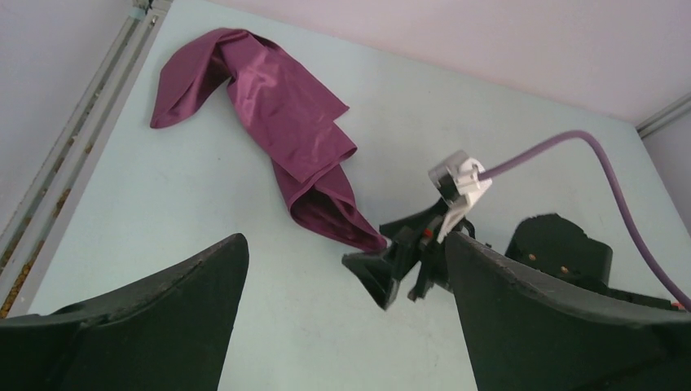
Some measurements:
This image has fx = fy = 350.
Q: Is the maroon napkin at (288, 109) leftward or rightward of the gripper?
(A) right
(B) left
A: (B)
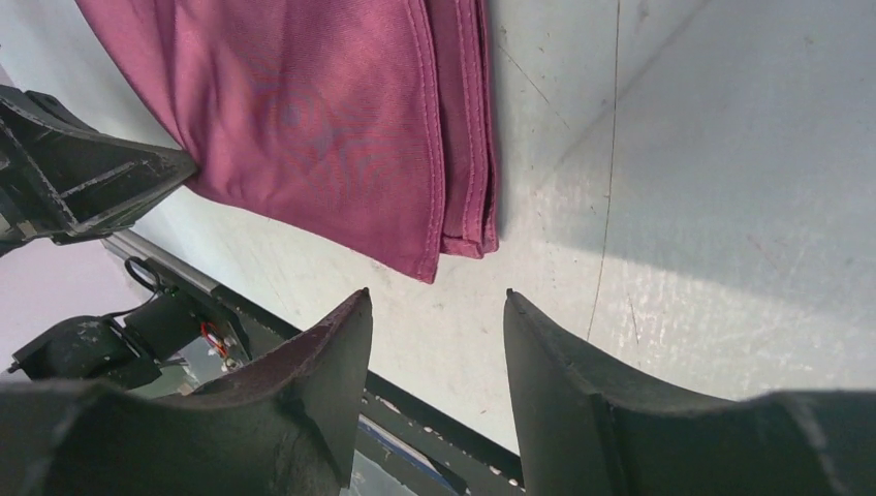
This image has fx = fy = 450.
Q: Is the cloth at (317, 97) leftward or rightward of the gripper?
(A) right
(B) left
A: (B)
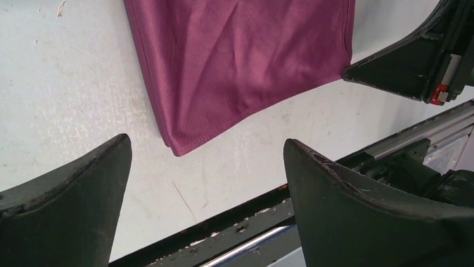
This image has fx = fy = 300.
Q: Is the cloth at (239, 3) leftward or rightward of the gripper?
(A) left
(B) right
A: (B)
